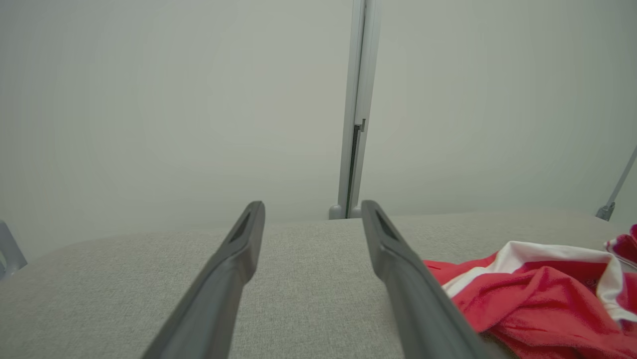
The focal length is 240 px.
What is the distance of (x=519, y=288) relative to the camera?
21.4 centimetres

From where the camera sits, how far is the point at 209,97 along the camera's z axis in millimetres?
595

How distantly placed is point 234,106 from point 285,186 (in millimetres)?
254

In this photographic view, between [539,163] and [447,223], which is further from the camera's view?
[539,163]

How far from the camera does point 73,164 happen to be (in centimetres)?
60.6

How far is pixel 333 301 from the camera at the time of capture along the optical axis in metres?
0.260

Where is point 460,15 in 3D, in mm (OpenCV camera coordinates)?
(354, -432, 587)

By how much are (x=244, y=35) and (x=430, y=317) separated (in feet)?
2.154

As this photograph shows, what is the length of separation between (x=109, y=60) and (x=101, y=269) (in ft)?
1.613

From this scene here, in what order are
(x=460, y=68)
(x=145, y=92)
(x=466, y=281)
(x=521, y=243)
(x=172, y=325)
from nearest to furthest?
(x=172, y=325)
(x=466, y=281)
(x=521, y=243)
(x=145, y=92)
(x=460, y=68)

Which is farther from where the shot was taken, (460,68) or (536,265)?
(460,68)

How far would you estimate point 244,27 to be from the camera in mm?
547

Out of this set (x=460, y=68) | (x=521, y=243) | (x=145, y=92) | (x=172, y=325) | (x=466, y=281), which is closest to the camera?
(x=172, y=325)

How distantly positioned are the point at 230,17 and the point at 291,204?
49.3cm

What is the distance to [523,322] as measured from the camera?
189 millimetres

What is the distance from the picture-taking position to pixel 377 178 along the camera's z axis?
740 mm

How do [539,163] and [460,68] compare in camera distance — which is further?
[539,163]

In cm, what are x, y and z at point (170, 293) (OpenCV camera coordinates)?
(-16.3, 11.5, 26.7)

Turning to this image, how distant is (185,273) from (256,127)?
0.433 m

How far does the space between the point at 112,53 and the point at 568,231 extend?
993mm

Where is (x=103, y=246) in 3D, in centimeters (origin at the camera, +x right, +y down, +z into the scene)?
(-32.9, 8.7, 36.5)

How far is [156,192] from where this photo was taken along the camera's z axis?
0.670m

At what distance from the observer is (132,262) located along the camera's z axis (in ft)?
1.053
